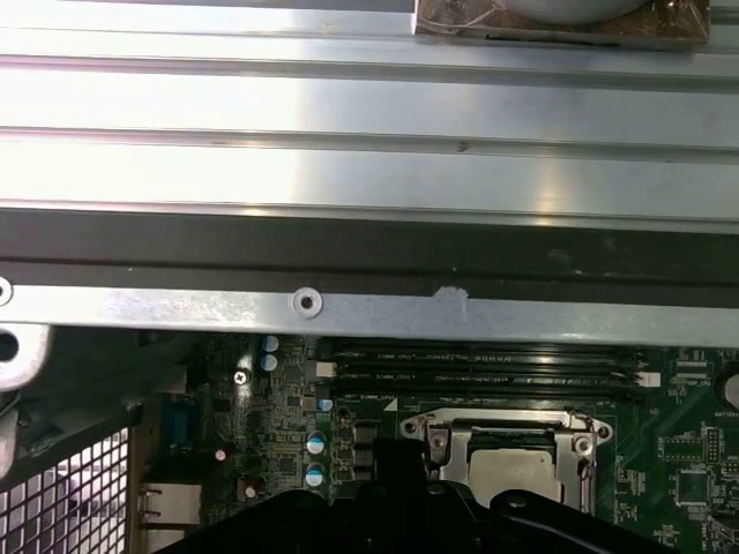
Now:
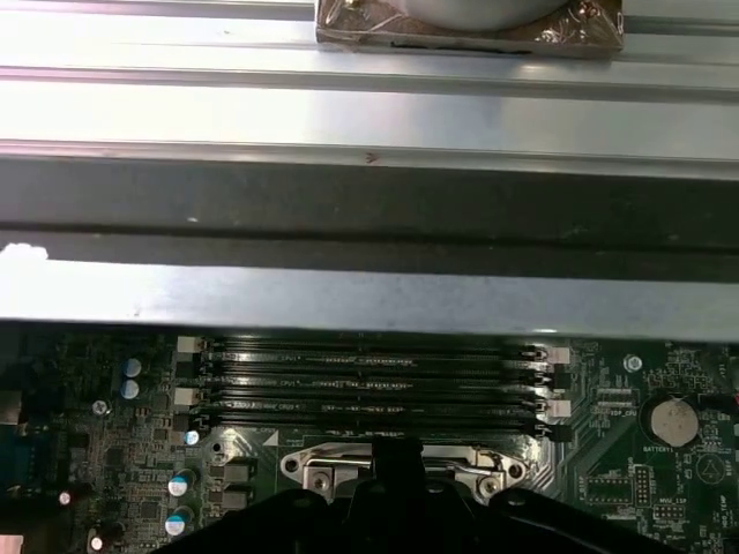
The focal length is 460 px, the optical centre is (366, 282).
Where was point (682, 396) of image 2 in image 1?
out of view
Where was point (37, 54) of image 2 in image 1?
[149, 46]
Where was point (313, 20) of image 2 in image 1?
[413, 12]
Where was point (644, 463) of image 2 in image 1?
[715, 426]
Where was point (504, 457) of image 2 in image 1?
[594, 421]
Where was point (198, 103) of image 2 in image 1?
[303, 94]
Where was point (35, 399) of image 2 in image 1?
[190, 372]
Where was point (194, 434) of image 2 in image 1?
[328, 401]
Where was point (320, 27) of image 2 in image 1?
[420, 20]
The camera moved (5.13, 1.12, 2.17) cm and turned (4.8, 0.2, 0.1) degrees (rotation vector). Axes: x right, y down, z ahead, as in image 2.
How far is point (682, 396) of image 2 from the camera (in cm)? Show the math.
Same point in image 1: out of view, so can't triangulate
Depth by eye ≈ 19.6 cm
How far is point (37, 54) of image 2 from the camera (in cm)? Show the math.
Same point in image 1: (149, 46)
Lens distortion: small
With the camera's turn undone = (149, 46) rotated by (-4.8, -0.2, -0.1) degrees = (155, 93)
Disparity in x = 155 - 37 = 118 px
Pixels from centre = 155 - 366 = -211 px
Depth = (focal length × move right - pixels from centre × move ahead) / disparity = (460 × 5.13 - (-211) × 2.17) / 118 = (2359.8 - (-457.87)) / 118 = 2817.67 / 118 = 23.9 cm
